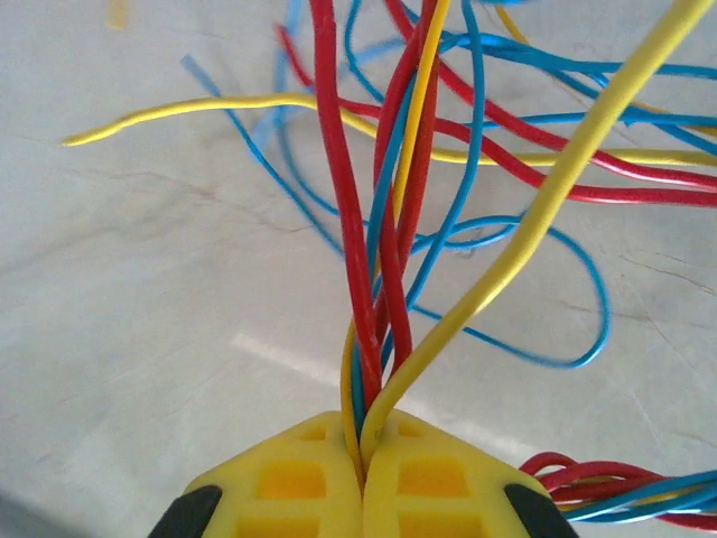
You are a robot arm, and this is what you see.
What is the depth value of point (258, 324) in centimeters? Answer in JSON.
Answer: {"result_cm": 15.4}
What is the depth value of point (241, 434) in centimeters? Answer in JSON.
Answer: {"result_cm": 16.0}
What is the depth value of point (192, 430) in centimeters? Answer in JSON.
Answer: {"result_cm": 16.4}
What is the depth value of point (177, 189) in centimeters? Answer in JSON.
Answer: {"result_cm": 15.3}
